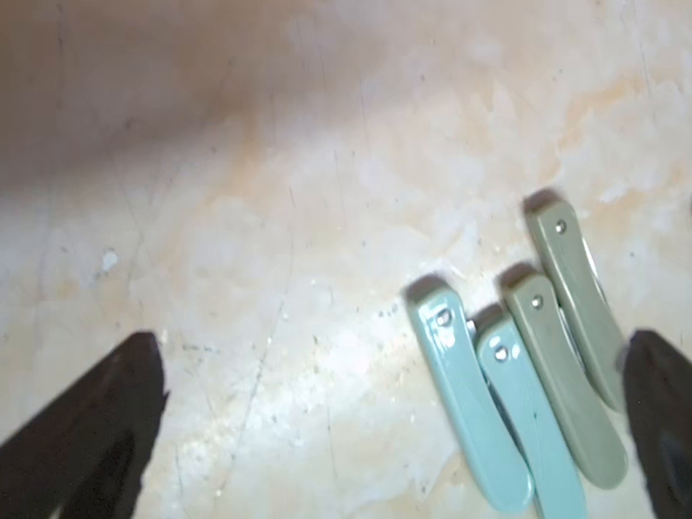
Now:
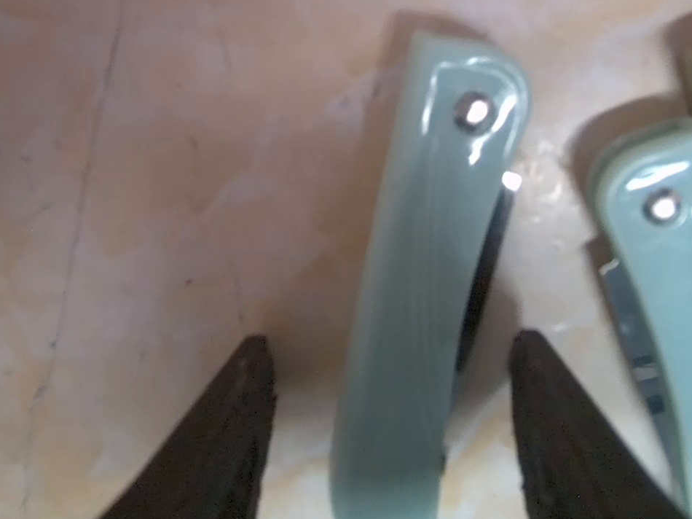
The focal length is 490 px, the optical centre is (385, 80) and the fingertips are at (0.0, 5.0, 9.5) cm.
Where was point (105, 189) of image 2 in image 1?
[272, 367]
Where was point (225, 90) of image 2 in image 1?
[330, 312]
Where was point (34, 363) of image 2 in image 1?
[221, 470]
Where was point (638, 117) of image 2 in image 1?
[490, 312]
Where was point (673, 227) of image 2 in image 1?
[506, 362]
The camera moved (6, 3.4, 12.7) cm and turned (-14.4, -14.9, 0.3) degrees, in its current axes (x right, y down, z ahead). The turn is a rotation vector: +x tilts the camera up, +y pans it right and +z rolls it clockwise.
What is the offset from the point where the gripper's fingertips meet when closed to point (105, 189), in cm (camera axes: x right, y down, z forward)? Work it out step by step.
Match in image 1: (272, 367)
Lens distortion: small
Without the rotation = (272, 367) rotated by (14.4, 14.9, -0.3) degrees = (408, 215)
Shift in x = 408 − 105 = 303 px
Pixels from centre = 408 − 385 = 23 px
Depth = (focal length × move right − pixels from centre × move ahead) / shift = (490 × 6 − 23 × 12.7) / 303 = (2940 − 292.1) / 303 = 2647.9 / 303 = 8.7 cm
Right of the camera = (x − centre x) × depth / focal length = (105 − 385) × 8.7 / 490 = -5.0 cm
Down from the camera = (y − centre y) × depth / focal length = (189 − 80) × 8.7 / 490 = 1.9 cm
From the fingertips = (right, down, depth) − fingertips = (-5.0, 1.9, 8.7) − (0.0, 5.0, 9.5) = (-5.0, -3.1, -0.8) cm
Between the fingers? no
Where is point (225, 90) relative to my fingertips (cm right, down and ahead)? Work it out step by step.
Match in image 1: (330, 312)
Lens distortion: small
Without the rotation = (330, 312) rotated by (14.4, 14.9, -0.3) degrees = (459, 175)
Shift in x = 459 − 225 = 234 px
Pixels from centre = 459 − 385 = 74 px
Depth = (focal length × move right − pixels from centre × move ahead) / shift = (490 × 6 − 74 × 12.7) / 234 = (2940 − 939.8) / 234 = 2000.2 / 234 = 8.5 cm
Right of the camera = (x − centre x) × depth / focal length = (225 − 385) × 8.5 / 490 = -2.8 cm
Down from the camera = (y − centre y) × depth / focal length = (90 − 80) × 8.5 / 490 = 0.2 cm
From the fingertips = (right, down, depth) − fingertips = (-2.8, 0.2, 8.5) − (0.0, 5.0, 9.5) = (-2.8, -4.8, -1.0) cm
Between the fingers? no
